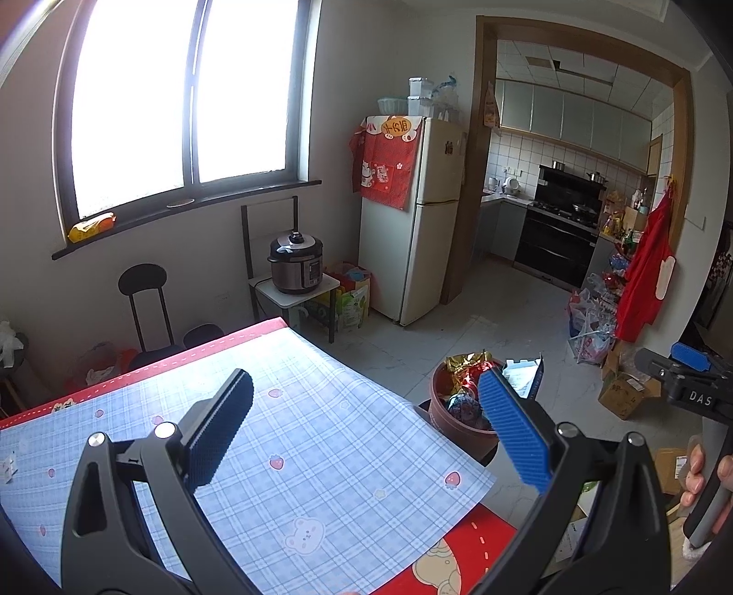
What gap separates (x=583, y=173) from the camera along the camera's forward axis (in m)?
2.44

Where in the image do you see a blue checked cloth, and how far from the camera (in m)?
(321,458), 0.413 m

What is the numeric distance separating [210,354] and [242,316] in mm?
1091

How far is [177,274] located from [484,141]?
2134mm

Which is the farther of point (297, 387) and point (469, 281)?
point (469, 281)

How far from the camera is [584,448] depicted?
0.05 meters

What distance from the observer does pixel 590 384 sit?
4.756 feet

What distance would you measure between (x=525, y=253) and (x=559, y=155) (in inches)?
54.65

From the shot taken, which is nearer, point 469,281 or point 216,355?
point 216,355

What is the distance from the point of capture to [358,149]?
5.368 feet

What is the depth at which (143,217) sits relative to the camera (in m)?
0.94

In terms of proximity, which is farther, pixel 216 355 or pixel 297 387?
pixel 216 355

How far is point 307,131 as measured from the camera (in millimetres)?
1462

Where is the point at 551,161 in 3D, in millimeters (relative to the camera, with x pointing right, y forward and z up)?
(2298, 2688, 1656)

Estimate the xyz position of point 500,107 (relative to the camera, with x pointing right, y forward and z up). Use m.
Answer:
(1.619, 2.598, 2.270)

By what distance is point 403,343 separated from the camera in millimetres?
1810

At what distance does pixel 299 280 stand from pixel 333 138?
0.94m

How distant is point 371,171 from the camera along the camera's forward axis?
1650 millimetres
